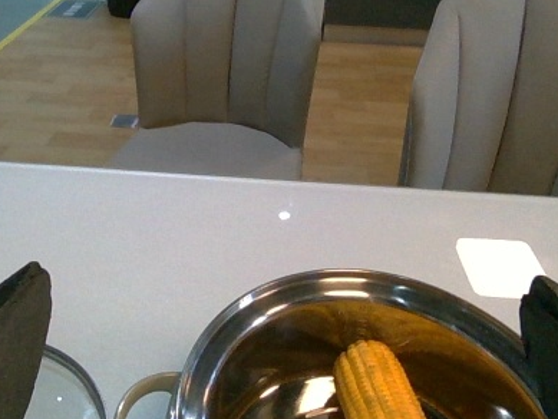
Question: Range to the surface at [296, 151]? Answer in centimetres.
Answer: 146.3 cm

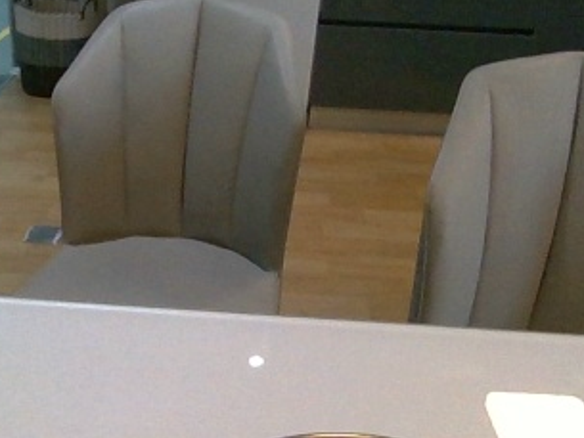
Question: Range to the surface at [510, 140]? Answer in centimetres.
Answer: 116.3 cm

